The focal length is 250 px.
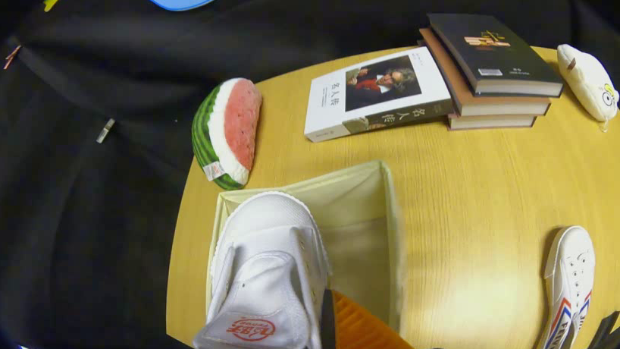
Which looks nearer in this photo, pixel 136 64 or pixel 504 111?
pixel 504 111

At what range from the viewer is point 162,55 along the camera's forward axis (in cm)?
58.2

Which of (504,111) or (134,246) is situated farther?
(134,246)

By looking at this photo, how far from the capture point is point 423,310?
266 mm

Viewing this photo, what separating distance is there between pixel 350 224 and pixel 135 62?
0.840m

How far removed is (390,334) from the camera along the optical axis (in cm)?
8.0

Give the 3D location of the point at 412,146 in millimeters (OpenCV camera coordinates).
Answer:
(170, -57, 389)

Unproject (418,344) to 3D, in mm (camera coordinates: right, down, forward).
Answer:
(151, 267, 243)

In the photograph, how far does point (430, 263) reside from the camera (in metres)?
0.294

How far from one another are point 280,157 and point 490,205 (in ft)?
1.318

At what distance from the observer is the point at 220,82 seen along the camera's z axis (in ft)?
2.365

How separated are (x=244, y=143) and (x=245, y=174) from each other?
7.2 cm

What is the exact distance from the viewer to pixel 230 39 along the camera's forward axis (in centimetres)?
57.8

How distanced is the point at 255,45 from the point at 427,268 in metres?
0.724

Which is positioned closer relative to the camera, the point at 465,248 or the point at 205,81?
the point at 465,248

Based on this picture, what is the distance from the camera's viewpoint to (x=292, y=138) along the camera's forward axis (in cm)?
51.7

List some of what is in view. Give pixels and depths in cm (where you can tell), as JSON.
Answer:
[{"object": "table", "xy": [492, 172], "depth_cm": 30.7}, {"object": "open box", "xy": [390, 233]}]

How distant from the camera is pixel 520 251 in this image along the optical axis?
23.6 cm
